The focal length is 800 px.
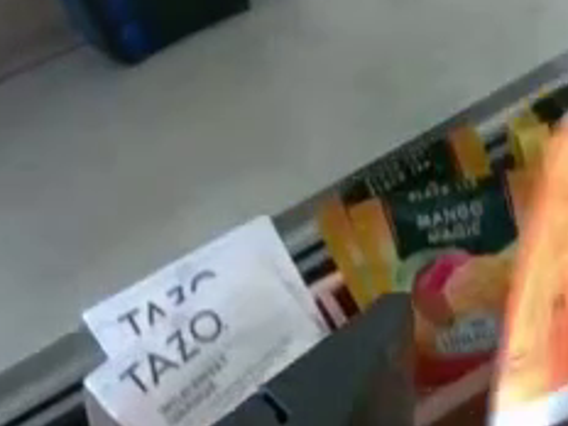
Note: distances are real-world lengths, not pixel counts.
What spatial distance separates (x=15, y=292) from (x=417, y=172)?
1.775 metres

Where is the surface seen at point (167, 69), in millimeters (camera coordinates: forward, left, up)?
(2499, 329, 428)

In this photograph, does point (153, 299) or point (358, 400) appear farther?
point (153, 299)

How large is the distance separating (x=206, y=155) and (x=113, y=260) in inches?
14.24

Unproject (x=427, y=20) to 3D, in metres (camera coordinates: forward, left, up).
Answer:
(2.217, -0.405, 0.547)

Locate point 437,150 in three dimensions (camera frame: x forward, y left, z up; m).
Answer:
(0.276, -0.054, 0.022)

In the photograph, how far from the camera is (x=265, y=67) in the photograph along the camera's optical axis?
2.323 meters

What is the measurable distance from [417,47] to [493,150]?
1.933m

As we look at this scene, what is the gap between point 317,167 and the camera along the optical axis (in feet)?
6.207

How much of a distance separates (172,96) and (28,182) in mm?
435

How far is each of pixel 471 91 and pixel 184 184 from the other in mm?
730

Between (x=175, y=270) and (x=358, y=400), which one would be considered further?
(x=175, y=270)

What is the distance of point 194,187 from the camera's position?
200.2 cm

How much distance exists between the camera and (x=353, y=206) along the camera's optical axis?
27.1cm

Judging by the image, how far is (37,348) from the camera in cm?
175.6

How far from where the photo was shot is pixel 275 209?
71.78 inches

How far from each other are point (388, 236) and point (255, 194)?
1.621m

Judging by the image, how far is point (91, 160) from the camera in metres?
2.251

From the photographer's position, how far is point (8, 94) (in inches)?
107.21

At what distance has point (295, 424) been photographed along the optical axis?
0.235ft
